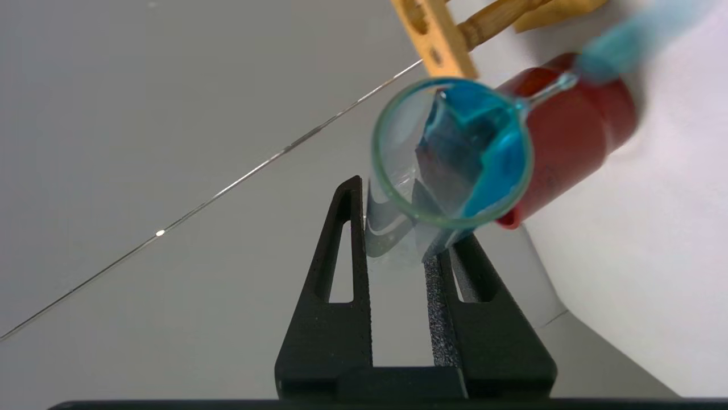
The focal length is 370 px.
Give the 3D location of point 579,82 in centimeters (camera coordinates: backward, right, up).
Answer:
(-20.9, 12.6, 6.9)

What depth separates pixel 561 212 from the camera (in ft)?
1.216

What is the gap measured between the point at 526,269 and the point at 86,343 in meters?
0.548

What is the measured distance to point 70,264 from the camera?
0.378 meters

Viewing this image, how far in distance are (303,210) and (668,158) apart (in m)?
0.317

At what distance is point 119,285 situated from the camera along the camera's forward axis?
0.395 m

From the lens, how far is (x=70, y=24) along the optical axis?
319 mm

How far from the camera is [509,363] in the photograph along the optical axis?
0.223ft

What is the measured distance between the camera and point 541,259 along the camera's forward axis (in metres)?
0.501

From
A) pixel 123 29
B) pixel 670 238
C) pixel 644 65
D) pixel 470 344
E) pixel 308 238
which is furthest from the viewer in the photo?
pixel 308 238

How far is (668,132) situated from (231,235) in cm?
38.1

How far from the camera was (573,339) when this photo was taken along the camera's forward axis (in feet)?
1.807

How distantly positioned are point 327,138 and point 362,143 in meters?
0.039

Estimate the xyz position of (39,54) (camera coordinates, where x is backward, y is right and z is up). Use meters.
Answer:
(-0.321, -0.283, 0.130)

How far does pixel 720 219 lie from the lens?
0.204 metres

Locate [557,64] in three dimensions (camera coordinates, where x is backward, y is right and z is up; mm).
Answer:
(-225, 122, 85)

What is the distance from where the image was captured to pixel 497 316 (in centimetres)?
7.7

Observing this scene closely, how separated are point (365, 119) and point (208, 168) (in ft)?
0.569

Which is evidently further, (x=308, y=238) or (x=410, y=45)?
(x=308, y=238)

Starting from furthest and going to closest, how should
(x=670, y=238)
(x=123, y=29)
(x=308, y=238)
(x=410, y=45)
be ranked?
(x=308, y=238), (x=410, y=45), (x=123, y=29), (x=670, y=238)

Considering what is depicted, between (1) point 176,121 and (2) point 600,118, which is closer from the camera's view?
(2) point 600,118

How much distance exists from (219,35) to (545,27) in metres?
0.280

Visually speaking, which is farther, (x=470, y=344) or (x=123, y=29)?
(x=123, y=29)
